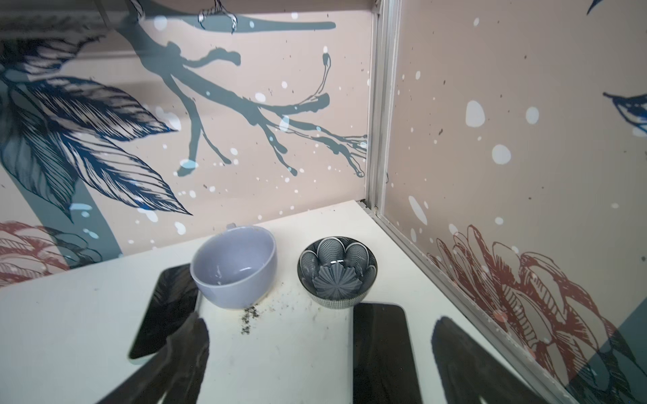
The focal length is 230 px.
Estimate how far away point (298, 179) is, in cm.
53.3
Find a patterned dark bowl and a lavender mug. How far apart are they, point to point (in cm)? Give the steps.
Patterned dark bowl: at (336, 273), depth: about 36.5 cm
Lavender mug: at (234, 269), depth: about 37.7 cm
Gap across the image: about 16.8 cm
Depth gap = 37.7 - 36.5 = 1.2 cm
Total distance = sqrt(gap across the image^2 + depth gap^2) = sqrt(16.8^2 + 1.2^2) = 16.8 cm
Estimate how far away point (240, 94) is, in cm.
42.3
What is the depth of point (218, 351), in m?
0.291
